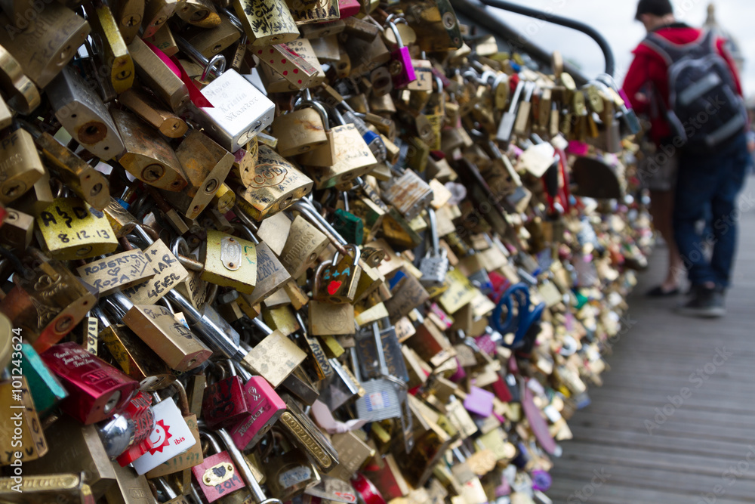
Please tell me the depth of the gold padlock at pixel (166, 335) as seen from the camera.
A: 0.450m
B: 0.856m
A: 0.450m
Please tell me the depth of the padlock at pixel (230, 106) as seen from the camera.
A: 0.745m
B: 0.488m
C: 0.319m
B: 0.488m
quick check: the pink padlock at pixel (400, 59) or the large padlock at pixel (89, 383) closer to cam?
A: the pink padlock
B: the large padlock
B: the large padlock
How far off is the pink padlock at pixel (400, 59) from the large padlock at pixel (89, 383)?
A: 0.393m
B: 0.589m
A: 0.393m
closest to cam between the brass padlock at pixel (84, 114) and the point at (590, 100)?
A: the point at (590, 100)
B: the brass padlock at pixel (84, 114)
B: the brass padlock at pixel (84, 114)
How far does the brass padlock at pixel (84, 114) sit from the point at (370, 309)?
A: 2.774m
B: 0.297m
C: 1.317m
D: 0.626m
B: 0.297m
Determine whether the point at (372, 113) is located at a distance greater than 0.4m from the camera.
A: Yes
B: No
A: Yes
What's the depth to the point at (370, 309)?
A: 0.373m
B: 0.121m
C: 0.655m
D: 0.213m
C: 0.655m
